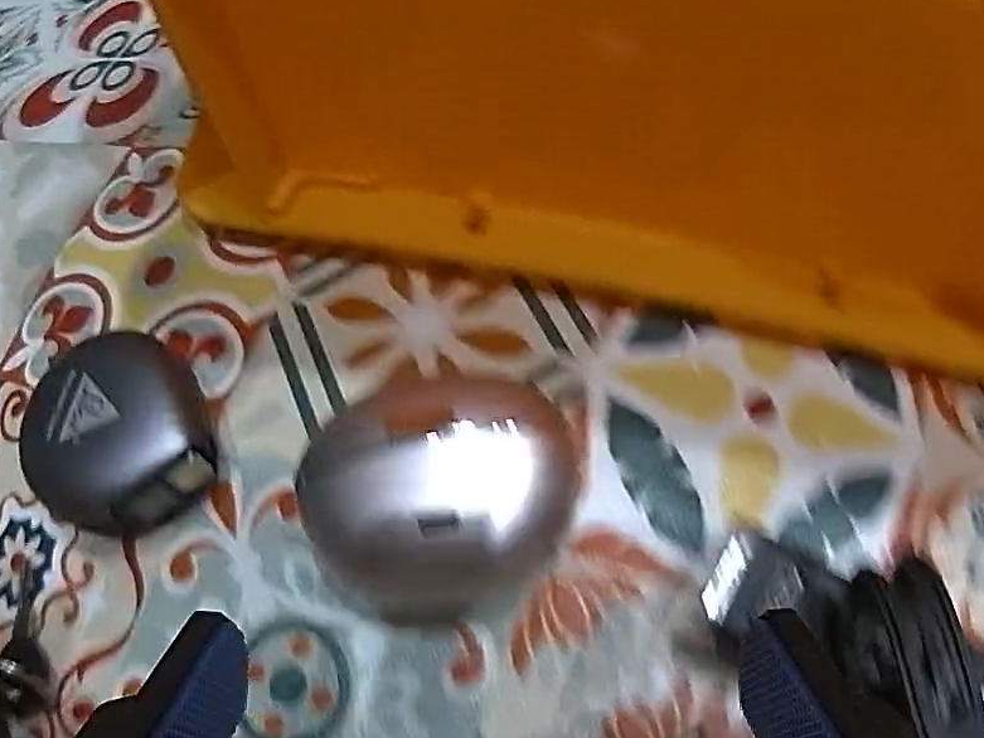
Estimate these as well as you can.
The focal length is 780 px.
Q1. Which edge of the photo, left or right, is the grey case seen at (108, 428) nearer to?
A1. Left.

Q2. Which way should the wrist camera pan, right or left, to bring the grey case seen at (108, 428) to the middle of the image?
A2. Left.

